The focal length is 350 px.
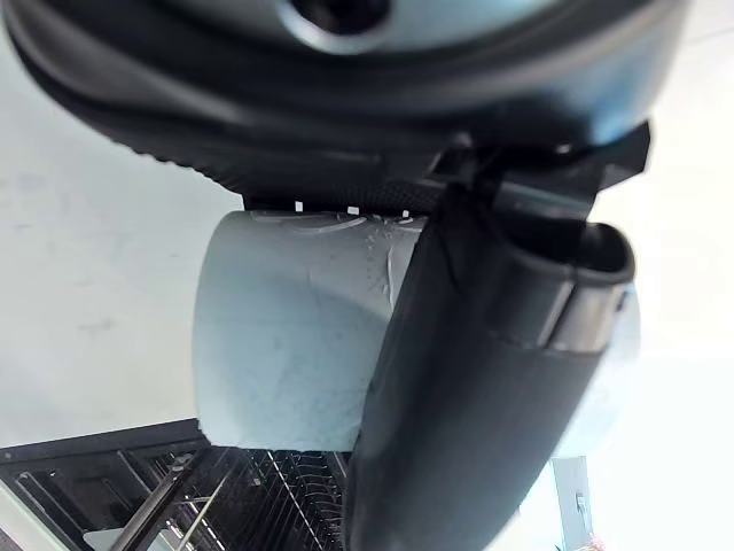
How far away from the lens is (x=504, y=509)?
0.070 meters

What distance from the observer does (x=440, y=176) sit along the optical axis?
0.060 metres

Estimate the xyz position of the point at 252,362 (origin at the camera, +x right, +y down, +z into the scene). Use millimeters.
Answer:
(-32, 18, 86)

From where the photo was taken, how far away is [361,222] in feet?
0.304

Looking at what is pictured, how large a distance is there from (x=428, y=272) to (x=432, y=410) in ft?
0.086

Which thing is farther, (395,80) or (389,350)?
(389,350)

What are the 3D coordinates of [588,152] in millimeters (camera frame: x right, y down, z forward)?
(33, -22, 56)

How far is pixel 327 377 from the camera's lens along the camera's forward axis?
0.283ft

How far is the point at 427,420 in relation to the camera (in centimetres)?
6.7

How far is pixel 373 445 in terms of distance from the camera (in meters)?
0.076

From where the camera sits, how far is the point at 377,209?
9.0 centimetres

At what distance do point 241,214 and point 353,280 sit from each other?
37 millimetres

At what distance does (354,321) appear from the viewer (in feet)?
0.281

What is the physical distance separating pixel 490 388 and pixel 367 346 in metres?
0.033

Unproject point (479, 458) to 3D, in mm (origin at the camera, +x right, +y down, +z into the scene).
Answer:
(19, 32, 66)

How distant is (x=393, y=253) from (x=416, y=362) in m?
0.031

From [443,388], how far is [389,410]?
0.051 feet

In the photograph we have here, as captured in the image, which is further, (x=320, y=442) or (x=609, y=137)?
(x=320, y=442)

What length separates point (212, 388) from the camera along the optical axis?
8.6cm
